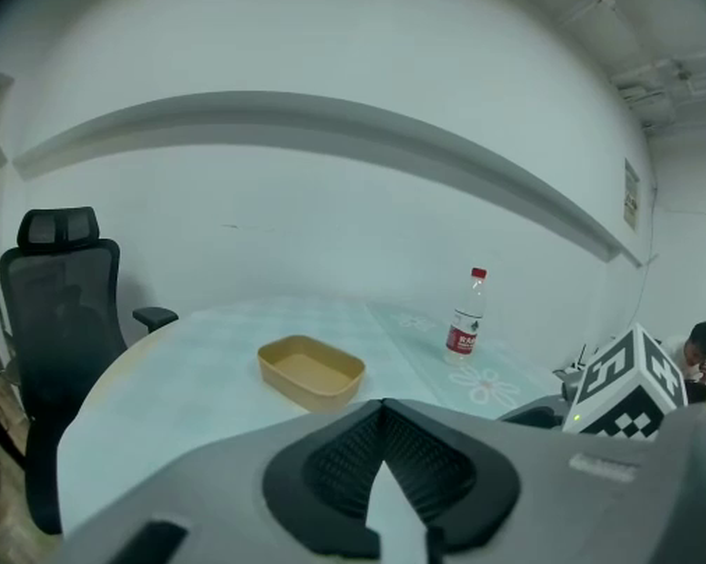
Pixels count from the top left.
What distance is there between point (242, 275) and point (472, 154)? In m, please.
1.13 m.
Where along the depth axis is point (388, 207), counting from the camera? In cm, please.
86 cm.
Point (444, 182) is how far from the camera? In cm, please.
86 cm.
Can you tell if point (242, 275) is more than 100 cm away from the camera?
No.
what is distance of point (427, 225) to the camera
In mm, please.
891 mm.
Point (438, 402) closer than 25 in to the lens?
Yes.
